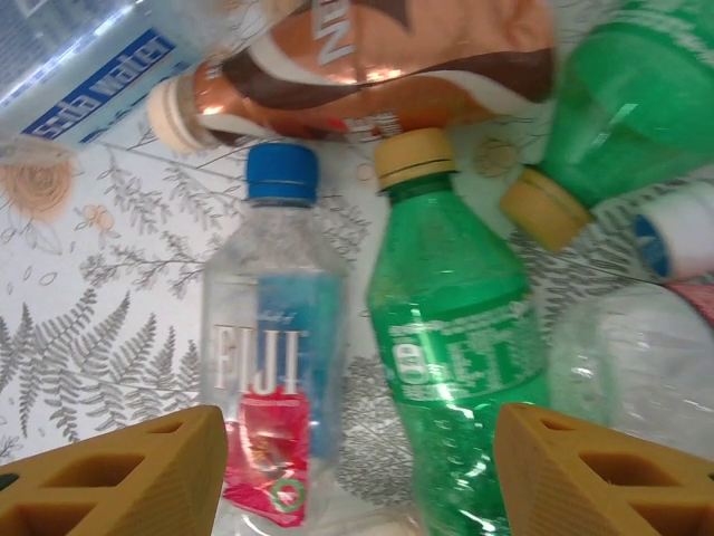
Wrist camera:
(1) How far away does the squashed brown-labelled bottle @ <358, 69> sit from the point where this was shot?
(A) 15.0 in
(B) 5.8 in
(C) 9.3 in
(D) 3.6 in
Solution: (B) 5.8 in
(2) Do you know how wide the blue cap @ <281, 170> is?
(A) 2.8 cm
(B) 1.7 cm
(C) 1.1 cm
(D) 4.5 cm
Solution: (A) 2.8 cm
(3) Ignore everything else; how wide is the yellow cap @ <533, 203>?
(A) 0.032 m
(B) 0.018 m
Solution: (B) 0.018 m
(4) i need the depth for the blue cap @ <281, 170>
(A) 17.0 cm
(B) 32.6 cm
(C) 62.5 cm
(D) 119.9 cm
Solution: (A) 17.0 cm
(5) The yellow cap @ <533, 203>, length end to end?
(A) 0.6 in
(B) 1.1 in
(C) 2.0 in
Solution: (B) 1.1 in
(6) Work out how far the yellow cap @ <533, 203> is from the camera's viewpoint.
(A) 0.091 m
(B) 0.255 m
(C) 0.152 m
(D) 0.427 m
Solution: (C) 0.152 m
